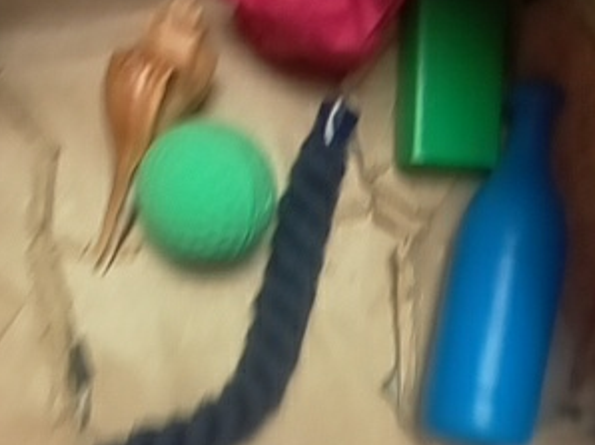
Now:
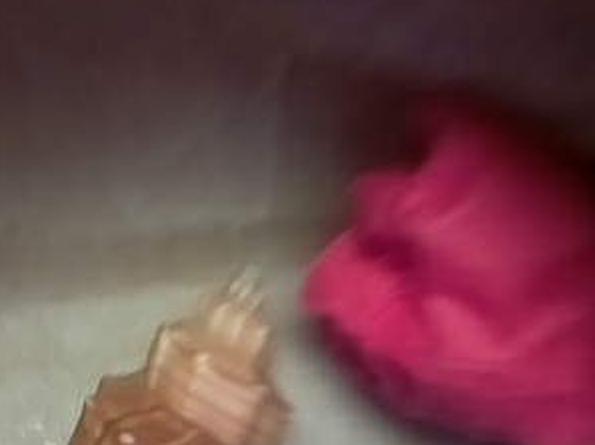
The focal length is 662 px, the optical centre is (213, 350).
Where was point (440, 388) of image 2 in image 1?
[282, 17]
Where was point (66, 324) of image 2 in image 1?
[94, 32]
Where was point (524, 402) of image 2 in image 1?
[321, 16]
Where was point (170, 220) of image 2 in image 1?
out of view
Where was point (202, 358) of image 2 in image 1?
[166, 23]
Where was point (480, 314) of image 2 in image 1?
out of view
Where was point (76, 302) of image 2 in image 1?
[98, 19]
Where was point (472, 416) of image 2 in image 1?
[301, 32]
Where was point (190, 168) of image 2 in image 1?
out of view
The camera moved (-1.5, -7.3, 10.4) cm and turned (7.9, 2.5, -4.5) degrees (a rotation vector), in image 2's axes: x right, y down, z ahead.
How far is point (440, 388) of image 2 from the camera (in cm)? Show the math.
In image 1: (282, 17)
Lens distortion: too large to triangulate
Estimated depth ≈ 9.5 cm
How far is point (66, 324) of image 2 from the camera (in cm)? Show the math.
In image 1: (94, 32)
Lens distortion: too large to triangulate
Estimated depth ≈ 12.1 cm
